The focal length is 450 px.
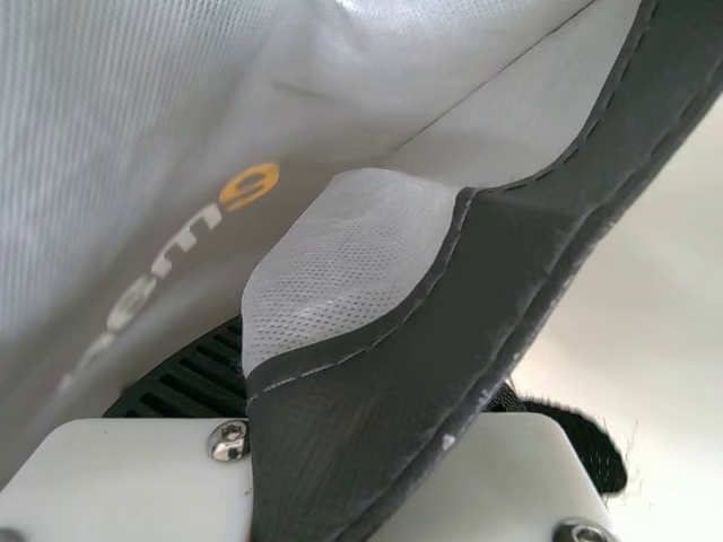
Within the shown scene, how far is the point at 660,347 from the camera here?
26.4 cm

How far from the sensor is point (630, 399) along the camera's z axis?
29.2 cm

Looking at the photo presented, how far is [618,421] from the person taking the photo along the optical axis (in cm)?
30.8

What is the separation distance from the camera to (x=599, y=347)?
31.1 centimetres

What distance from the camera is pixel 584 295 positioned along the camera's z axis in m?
0.31

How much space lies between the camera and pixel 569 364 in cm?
34.6
